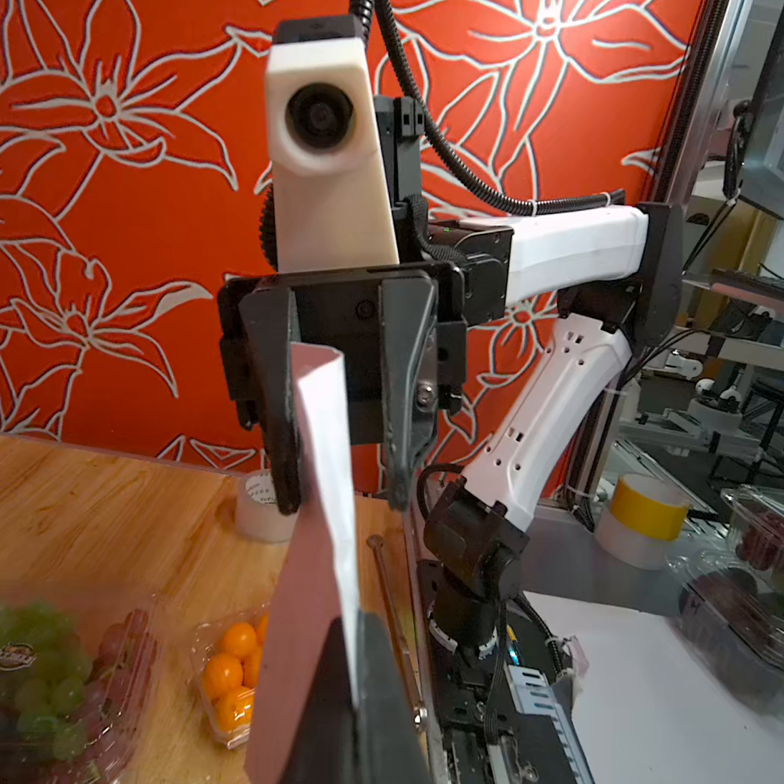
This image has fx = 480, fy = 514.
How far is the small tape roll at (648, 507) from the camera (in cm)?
60.6
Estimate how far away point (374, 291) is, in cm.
16.9
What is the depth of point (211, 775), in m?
0.34
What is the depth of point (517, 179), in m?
0.68
